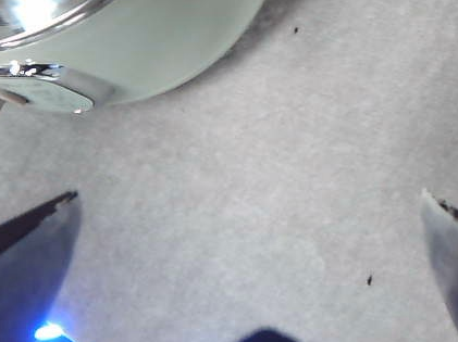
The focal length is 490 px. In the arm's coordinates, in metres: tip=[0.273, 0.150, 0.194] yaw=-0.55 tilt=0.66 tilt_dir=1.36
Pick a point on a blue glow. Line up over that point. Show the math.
Blue glow: at (47, 331)
Spot straight below the gripper: (331, 222)
Offset right in the picture ≈ -0.003 m
Offset up in the picture ≈ -0.018 m
Picture right, in the arm's axes = (cos(yaw), sin(yaw)) = (cos(-0.55), sin(-0.55)) = (0.853, -0.523)
Picture up, in the arm's axes = (-sin(yaw), cos(yaw)) = (0.523, 0.853)
Move = offset right × picture right + offset up × picture up = -0.003 × (0.853, -0.523) + (-0.018) × (0.523, 0.853) = (-0.012, -0.014) m
Target = tip + move = (0.273, 0.150) + (-0.012, -0.014) = (0.261, 0.136) m
Distance to move = √((-0.012)² + (-0.014)²) = 0.018 m
Lined up to begin with (within 0.02 m)? 0.018 < 0.02, so yes
